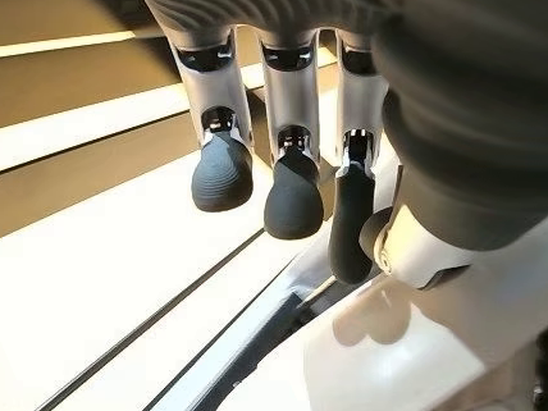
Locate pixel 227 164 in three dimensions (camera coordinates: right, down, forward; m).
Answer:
(-0.015, -0.013, 0.135)

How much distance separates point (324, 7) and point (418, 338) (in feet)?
0.362

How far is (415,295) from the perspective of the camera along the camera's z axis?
0.137m

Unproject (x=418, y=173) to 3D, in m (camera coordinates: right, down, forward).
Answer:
(0.025, -0.006, 0.067)

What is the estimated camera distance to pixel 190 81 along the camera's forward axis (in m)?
0.134

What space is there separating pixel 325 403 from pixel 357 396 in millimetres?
17

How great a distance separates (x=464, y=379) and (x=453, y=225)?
0.077 m

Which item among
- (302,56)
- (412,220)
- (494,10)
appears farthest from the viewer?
(302,56)

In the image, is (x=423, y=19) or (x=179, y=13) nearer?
(x=423, y=19)

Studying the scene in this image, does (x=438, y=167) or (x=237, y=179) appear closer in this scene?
(x=438, y=167)

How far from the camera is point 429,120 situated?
0.196 ft

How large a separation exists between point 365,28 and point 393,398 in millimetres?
123

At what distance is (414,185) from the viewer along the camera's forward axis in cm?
7.7

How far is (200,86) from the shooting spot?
13.3cm

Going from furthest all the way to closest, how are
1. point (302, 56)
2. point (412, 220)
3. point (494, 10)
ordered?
1. point (302, 56)
2. point (412, 220)
3. point (494, 10)

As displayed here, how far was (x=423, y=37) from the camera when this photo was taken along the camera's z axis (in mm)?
53

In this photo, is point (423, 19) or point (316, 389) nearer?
point (423, 19)

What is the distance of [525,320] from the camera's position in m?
0.117

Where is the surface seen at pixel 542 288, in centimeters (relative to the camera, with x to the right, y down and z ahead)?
(8.3, 2.6, 11.6)

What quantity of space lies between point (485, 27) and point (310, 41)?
0.269ft

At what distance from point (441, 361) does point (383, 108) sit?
98 millimetres

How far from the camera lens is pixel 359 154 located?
0.143 metres

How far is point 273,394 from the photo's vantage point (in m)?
0.183
